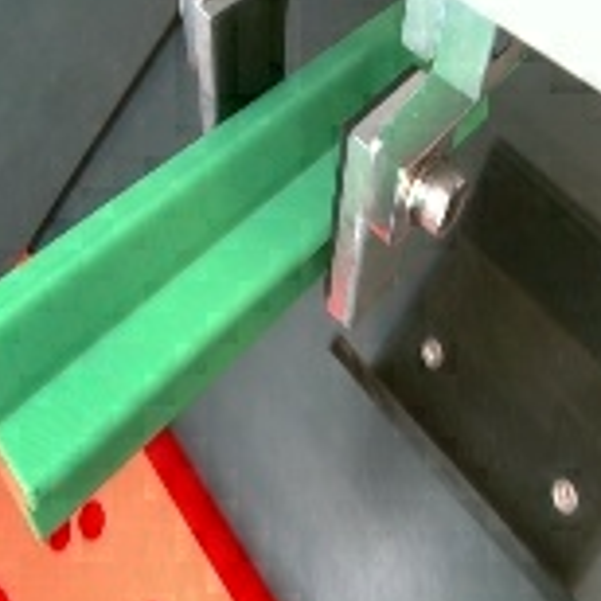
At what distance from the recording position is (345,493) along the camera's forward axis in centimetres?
31.3

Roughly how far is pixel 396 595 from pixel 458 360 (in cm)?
9.1

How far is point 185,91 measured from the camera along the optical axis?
0.386 m

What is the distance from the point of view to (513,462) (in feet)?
0.942

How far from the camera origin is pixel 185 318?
0.393 ft

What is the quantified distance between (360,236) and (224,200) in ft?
0.099

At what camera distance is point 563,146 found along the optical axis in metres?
0.316

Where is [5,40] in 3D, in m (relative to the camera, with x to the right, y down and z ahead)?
(-0.176, -0.116, 0.359)

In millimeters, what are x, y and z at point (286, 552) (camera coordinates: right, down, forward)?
(-7, 99, 315)

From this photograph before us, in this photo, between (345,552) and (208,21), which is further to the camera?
(345,552)

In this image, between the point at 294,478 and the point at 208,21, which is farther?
the point at 294,478

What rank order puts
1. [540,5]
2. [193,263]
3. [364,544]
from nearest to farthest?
[540,5] → [193,263] → [364,544]

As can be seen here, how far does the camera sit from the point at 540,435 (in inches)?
11.28

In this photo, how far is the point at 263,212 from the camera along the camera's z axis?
0.139 m

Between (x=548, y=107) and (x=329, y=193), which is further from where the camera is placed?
(x=548, y=107)

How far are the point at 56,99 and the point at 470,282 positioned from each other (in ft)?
0.853

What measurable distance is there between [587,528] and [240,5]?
9.11 inches

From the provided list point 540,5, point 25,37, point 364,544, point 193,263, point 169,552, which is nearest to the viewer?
point 540,5

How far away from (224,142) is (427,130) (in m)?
0.043

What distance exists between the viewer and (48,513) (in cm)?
10.2

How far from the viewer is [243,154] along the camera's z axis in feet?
0.437

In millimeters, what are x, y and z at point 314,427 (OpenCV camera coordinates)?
(7, 51, 324)

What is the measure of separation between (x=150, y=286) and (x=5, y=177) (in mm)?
303
